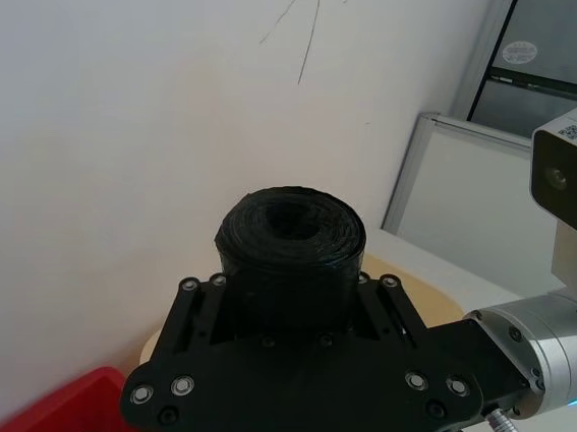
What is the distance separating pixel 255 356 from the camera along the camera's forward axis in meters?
0.139

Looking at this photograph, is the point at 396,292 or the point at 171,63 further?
the point at 171,63

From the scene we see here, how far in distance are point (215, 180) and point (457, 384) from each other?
0.976 feet

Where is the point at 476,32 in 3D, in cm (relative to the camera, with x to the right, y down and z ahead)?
(41.1, -40.3, 87.9)

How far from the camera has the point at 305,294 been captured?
0.455 feet

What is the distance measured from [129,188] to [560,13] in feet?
3.235

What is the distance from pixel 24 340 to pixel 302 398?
25.4cm

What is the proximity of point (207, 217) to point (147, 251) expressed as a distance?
0.074 meters

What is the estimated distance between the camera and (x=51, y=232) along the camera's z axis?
0.267 metres

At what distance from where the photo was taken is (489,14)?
34.68 inches

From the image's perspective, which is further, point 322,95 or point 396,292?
point 322,95

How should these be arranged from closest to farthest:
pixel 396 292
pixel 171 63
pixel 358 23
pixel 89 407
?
1. pixel 396 292
2. pixel 171 63
3. pixel 89 407
4. pixel 358 23

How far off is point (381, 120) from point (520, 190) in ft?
1.123

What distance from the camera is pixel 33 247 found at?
0.261 m

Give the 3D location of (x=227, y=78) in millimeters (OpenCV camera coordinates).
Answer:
(-52, -116, 335)

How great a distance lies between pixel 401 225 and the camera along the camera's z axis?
919 mm

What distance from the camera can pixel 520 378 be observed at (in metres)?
0.185

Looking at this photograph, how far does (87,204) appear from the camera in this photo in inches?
11.07

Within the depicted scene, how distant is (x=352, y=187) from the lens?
2.253 ft

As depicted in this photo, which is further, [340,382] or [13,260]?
[13,260]

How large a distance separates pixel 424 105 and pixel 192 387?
78.7 cm

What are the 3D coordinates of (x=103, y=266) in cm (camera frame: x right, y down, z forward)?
(-15.0, 4.1, 31.9)

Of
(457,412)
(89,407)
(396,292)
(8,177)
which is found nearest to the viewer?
(457,412)
